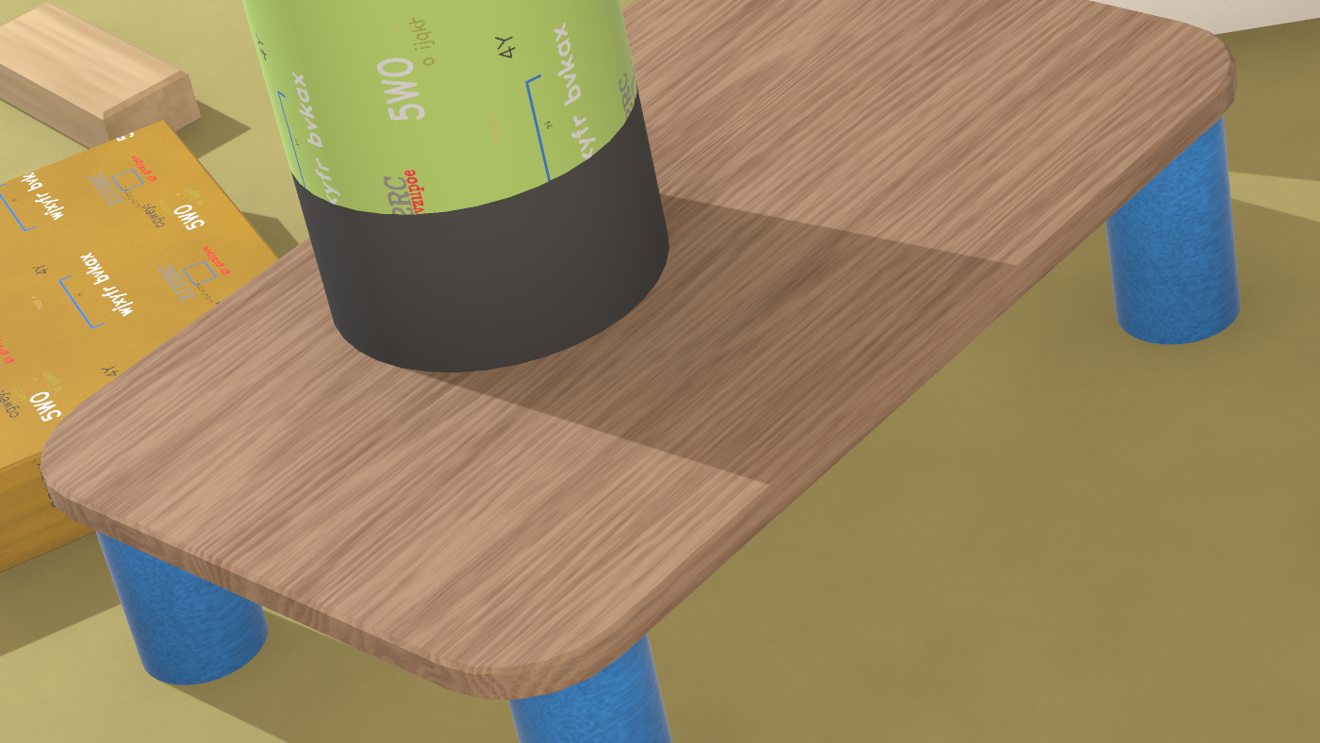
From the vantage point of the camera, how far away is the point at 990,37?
2.498 ft

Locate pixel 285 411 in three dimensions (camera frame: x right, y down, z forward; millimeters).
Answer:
(-79, 8, 686)

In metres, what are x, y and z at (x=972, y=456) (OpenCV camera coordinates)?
(0.071, 0.019, 0.735)

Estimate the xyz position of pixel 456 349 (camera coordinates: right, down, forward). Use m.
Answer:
(-0.043, -0.005, 0.683)

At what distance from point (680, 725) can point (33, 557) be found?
17.8 centimetres

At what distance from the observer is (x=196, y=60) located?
0.957m

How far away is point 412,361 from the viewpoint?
27.12 inches

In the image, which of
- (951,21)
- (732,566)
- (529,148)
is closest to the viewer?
(529,148)

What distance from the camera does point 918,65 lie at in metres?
0.757

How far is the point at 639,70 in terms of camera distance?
778mm

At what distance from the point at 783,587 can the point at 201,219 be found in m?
0.205

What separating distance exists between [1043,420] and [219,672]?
19.4cm

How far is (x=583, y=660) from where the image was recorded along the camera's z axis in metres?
0.606

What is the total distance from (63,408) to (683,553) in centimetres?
20.7

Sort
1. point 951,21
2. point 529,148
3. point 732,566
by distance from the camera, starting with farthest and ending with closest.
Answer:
point 951,21 → point 732,566 → point 529,148

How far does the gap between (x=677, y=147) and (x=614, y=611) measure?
0.542 feet

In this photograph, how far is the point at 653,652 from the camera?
699 mm

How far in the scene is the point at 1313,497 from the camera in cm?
70.2

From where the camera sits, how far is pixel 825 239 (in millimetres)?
703

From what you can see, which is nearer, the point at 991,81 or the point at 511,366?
the point at 511,366

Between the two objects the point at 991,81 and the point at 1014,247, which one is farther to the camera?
the point at 991,81

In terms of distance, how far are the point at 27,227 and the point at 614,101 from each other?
0.228m
